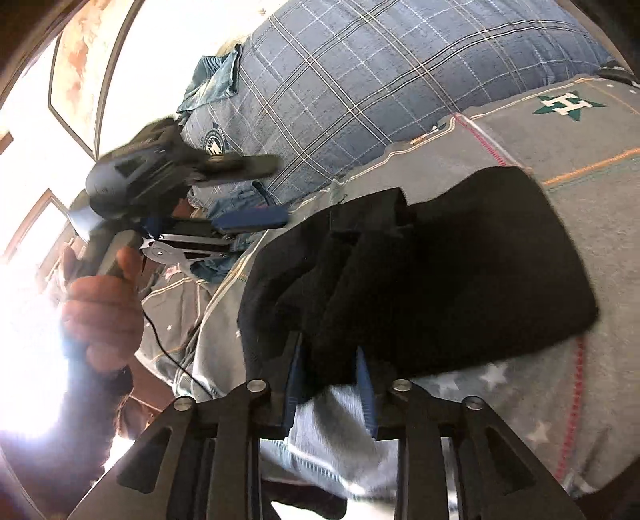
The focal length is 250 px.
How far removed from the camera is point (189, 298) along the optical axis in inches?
21.27

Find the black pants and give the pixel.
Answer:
[460, 280]

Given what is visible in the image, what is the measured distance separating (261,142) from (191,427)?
2.015 feet

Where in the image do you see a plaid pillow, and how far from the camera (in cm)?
(380, 80), 34.2 cm

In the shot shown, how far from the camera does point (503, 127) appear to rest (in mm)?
185

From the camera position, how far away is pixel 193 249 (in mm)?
196

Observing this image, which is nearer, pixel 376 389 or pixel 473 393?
pixel 376 389

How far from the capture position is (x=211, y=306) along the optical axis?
40.2 cm

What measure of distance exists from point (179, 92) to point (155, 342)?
98.9 cm

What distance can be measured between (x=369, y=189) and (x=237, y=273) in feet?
0.920

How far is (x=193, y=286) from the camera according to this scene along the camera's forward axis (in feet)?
1.834

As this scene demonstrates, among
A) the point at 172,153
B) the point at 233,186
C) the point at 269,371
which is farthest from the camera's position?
the point at 233,186

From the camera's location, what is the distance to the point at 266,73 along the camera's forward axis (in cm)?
41.4

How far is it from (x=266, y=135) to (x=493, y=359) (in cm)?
60.6

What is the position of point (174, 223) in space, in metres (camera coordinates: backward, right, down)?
(-0.179, -0.129, -0.044)

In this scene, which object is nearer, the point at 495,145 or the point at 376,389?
the point at 376,389

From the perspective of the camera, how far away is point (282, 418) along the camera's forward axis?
67mm

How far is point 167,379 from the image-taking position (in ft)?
1.578

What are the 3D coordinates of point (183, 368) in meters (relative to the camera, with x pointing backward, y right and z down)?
(-0.425, -0.297, 0.194)
